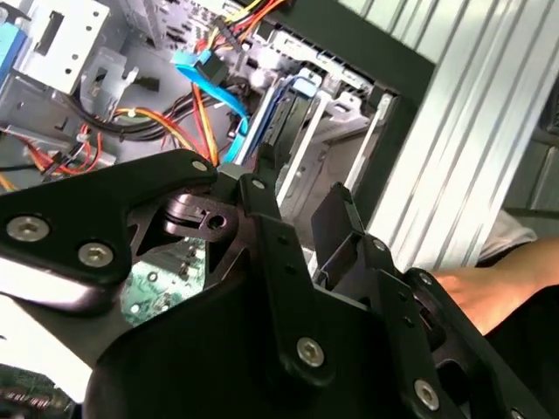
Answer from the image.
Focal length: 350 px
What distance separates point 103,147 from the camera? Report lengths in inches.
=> 14.3 in
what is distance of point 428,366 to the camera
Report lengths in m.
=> 0.077 m
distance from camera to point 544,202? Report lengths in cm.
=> 133.7 cm
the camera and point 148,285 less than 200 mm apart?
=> No
